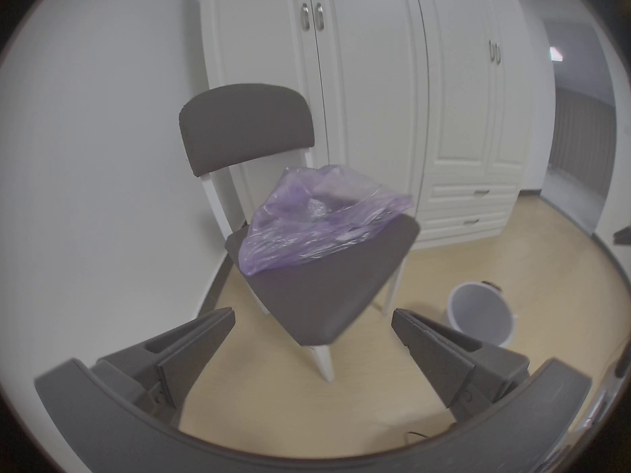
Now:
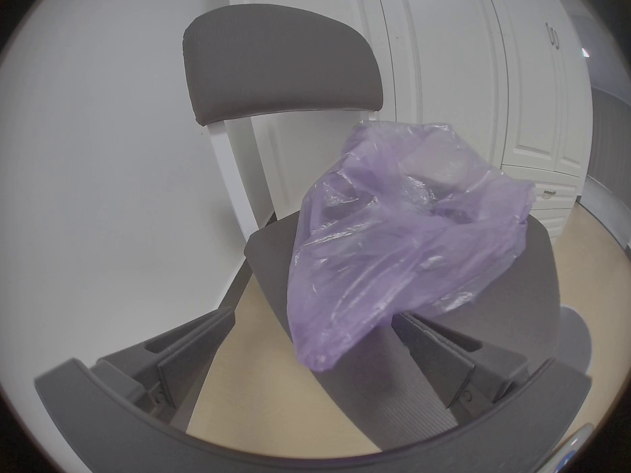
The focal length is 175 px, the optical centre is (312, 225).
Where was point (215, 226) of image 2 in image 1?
[200, 231]
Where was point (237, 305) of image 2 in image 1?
[220, 293]
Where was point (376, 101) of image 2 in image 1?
[309, 142]
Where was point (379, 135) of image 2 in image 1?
[294, 179]
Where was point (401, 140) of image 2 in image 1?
[308, 180]
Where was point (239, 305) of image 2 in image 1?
[222, 292]
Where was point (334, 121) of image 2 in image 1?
[284, 153]
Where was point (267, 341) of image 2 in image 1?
[244, 317]
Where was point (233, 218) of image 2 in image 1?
[214, 224]
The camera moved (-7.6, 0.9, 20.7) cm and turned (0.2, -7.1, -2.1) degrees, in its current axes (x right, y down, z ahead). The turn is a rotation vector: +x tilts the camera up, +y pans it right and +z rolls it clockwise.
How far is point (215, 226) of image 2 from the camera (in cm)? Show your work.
Same point in image 1: (200, 231)
Lens distortion: too large to triangulate
Estimated depth ≈ 57.4 cm
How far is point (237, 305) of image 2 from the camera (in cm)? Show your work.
Same point in image 1: (220, 293)
Lens distortion: too large to triangulate
Estimated depth ≈ 65.2 cm
